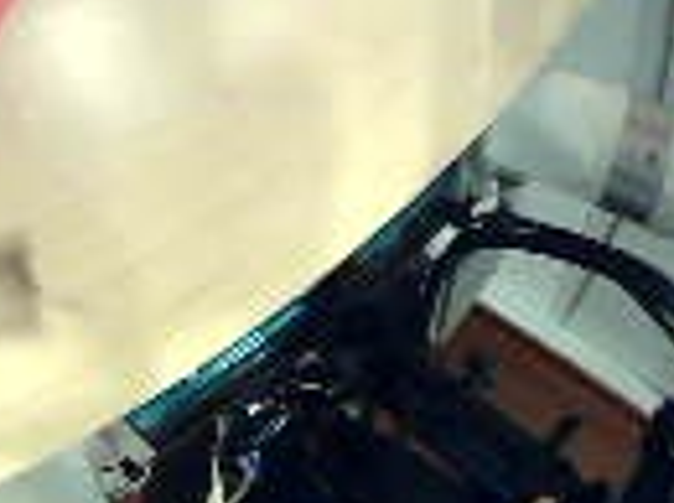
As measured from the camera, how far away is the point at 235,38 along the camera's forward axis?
0.08 m

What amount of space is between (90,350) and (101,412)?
33mm

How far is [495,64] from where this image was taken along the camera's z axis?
213 millimetres

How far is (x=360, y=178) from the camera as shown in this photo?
0.492ft

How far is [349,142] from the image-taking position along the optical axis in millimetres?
134

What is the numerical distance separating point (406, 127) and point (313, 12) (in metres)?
0.07

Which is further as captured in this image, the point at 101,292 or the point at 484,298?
the point at 484,298

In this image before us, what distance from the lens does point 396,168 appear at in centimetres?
16.9

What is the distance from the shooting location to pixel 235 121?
0.09 meters

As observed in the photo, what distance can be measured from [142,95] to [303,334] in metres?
0.24

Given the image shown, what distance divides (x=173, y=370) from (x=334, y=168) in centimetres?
8.7

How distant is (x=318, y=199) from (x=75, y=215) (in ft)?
0.27

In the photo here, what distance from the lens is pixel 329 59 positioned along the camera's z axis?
0.11 meters

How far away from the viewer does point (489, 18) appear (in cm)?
18.5

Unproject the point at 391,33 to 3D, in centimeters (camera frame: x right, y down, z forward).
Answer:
(2.3, -7.0, 12.4)

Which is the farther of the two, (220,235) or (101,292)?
(220,235)

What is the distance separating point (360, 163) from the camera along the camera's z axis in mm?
145

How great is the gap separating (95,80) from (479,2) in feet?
0.59

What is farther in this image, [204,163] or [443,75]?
[443,75]

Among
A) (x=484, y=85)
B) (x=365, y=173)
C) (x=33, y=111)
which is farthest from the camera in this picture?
(x=484, y=85)

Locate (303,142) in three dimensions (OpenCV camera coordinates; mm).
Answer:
(-9, -32, 115)

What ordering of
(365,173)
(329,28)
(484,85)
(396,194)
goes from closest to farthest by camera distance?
1. (329,28)
2. (365,173)
3. (396,194)
4. (484,85)

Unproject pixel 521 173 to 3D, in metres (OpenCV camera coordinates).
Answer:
(0.162, -0.058, 0.341)
